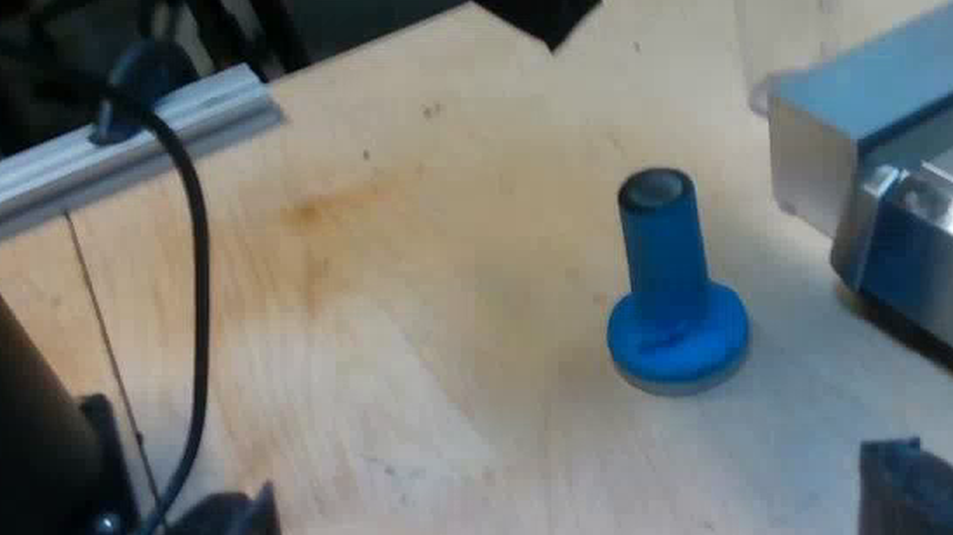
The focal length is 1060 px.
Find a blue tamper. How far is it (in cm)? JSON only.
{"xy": [679, 334], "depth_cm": 36.0}
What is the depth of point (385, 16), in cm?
211.6
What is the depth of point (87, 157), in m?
0.523
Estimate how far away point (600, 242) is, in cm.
43.9
